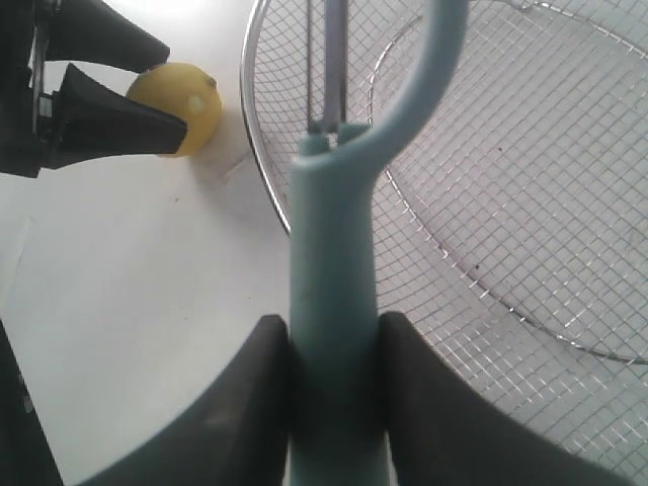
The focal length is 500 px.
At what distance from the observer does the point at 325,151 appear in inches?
4.16

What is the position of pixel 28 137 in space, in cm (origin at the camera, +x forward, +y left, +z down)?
(23.8, 13.9, -4.0)

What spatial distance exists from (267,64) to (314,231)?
260 millimetres

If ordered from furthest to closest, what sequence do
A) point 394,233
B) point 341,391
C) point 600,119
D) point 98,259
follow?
point 98,259 → point 394,233 → point 600,119 → point 341,391

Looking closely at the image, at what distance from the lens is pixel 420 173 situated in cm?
27.4

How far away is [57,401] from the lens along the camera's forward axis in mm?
367

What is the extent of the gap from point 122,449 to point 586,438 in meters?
0.276

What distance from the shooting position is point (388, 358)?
0.096m

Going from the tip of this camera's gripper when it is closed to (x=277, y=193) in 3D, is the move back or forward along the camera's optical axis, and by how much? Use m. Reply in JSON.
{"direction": "forward", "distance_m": 0.116}

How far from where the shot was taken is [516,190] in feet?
0.817

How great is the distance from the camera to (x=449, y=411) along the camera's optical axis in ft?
0.239

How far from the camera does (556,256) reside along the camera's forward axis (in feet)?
0.771

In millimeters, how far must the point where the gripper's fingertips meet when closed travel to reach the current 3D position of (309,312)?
22

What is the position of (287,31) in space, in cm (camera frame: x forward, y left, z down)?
(33.2, 2.4, -12.6)

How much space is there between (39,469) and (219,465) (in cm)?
38.3

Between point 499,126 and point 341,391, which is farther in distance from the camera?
point 499,126

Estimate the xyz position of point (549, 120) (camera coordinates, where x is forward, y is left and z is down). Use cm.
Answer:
(24.9, -11.2, -5.0)

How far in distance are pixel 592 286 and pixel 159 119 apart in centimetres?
23.4

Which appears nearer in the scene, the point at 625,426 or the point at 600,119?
the point at 625,426

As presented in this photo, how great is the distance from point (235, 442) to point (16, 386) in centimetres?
40.7

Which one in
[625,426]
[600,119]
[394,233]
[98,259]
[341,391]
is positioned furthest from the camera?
[98,259]

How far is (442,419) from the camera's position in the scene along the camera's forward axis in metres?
0.071

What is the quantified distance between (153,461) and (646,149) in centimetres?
24.1

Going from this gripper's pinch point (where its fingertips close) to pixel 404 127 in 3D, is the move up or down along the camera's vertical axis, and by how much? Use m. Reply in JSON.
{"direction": "up", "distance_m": 0.052}

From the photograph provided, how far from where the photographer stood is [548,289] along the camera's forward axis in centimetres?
23.4

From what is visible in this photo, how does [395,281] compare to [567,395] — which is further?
[395,281]

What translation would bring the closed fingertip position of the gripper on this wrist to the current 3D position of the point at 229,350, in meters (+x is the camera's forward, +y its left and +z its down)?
(0.188, 0.057, 0.048)
